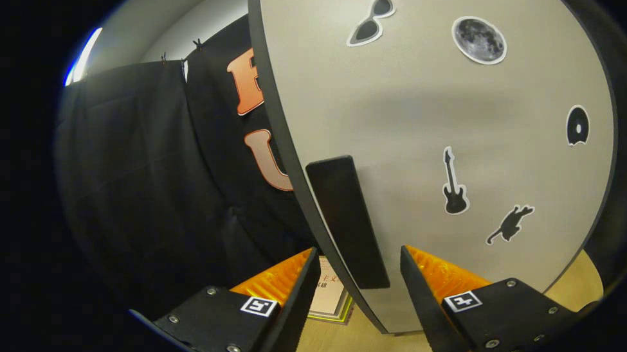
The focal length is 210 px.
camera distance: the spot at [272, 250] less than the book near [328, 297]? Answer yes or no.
No
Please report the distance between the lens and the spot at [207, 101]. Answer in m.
~0.810 meters
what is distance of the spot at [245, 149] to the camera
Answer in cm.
~80.1 centimeters
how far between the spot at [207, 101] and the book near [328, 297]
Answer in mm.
~966 millimeters
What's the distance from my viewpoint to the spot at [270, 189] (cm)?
~82.5 centimeters
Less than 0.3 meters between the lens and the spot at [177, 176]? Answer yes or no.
No
